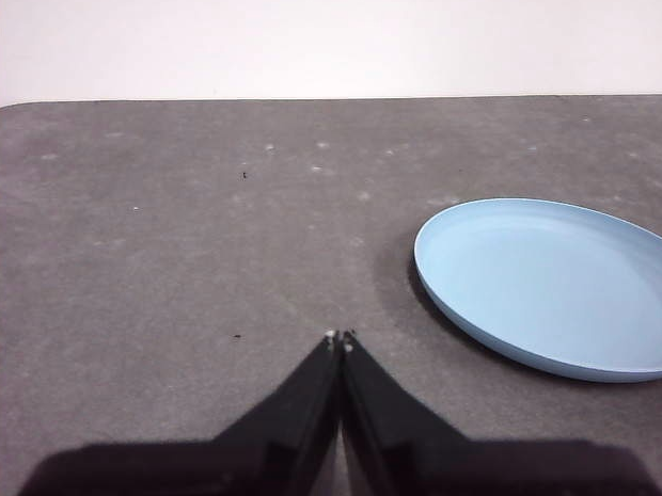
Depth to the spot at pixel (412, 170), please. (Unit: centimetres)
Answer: 54.0 centimetres
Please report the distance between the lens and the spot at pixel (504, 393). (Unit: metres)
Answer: 0.272 metres
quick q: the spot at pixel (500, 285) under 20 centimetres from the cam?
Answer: No
